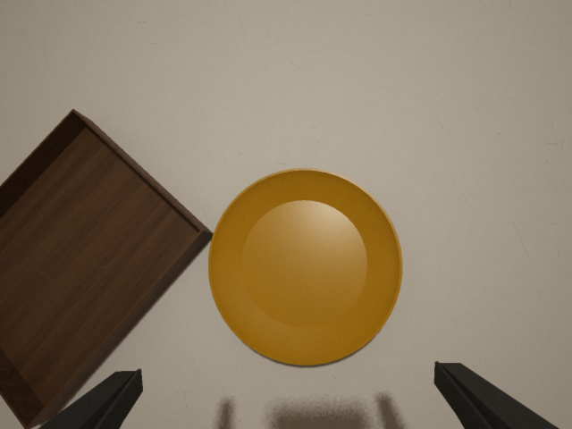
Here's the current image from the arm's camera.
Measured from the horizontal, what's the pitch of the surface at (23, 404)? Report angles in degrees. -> 90 degrees
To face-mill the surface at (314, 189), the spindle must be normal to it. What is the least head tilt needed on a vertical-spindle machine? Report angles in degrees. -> 28 degrees
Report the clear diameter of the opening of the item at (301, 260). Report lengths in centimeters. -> 14.7 cm
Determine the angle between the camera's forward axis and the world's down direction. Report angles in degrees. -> 14 degrees
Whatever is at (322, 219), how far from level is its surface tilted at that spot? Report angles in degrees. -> 0 degrees
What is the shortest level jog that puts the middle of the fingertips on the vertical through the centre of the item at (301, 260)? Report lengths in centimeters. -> 4.4 cm
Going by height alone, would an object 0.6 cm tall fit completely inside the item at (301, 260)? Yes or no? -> yes
